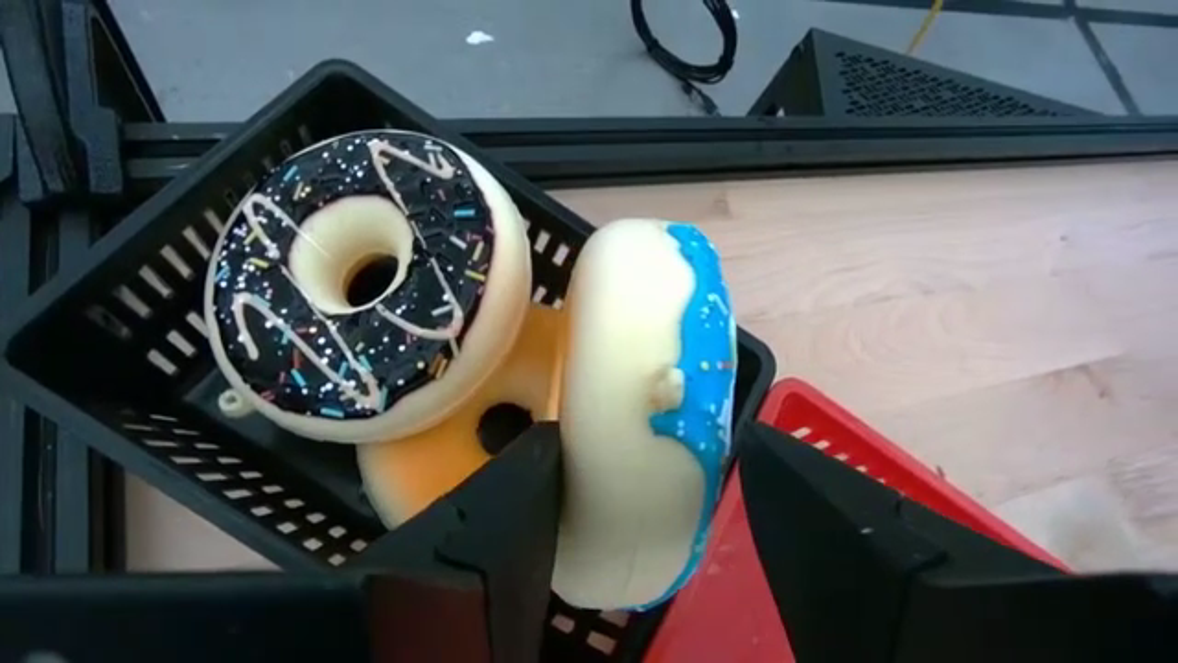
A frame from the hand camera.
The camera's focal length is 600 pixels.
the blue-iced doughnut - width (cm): 3
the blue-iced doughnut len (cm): 7
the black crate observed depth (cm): 15
